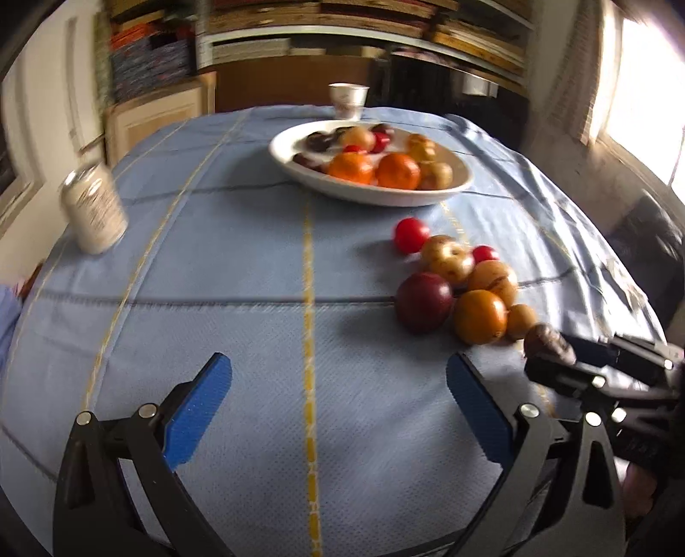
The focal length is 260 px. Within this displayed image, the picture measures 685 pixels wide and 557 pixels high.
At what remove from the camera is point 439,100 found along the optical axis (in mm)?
1073

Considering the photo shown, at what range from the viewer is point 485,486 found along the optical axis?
9.4cm

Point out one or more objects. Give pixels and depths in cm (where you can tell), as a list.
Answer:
- paper cup (348, 100): 45.4 cm
- tablecloth (240, 266): 20.1 cm
- drink can (94, 212)

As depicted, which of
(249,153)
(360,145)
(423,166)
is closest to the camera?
(423,166)

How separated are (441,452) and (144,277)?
0.836 feet

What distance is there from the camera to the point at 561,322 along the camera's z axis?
0.599 ft

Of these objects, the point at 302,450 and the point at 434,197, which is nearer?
the point at 302,450

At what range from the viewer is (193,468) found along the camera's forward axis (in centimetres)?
9.8

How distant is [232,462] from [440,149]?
438 millimetres

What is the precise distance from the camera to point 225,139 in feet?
1.306

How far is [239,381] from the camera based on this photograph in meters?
0.139

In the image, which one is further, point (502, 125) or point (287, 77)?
point (502, 125)

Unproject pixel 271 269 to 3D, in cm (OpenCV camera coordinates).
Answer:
(-5.2, -1.0, 20.1)

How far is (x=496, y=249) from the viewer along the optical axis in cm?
24.4

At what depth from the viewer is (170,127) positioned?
47.3 cm

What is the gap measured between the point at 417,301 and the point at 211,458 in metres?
0.151

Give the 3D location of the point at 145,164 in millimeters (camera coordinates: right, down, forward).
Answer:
(-328, -200, 325)

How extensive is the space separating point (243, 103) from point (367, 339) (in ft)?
4.489
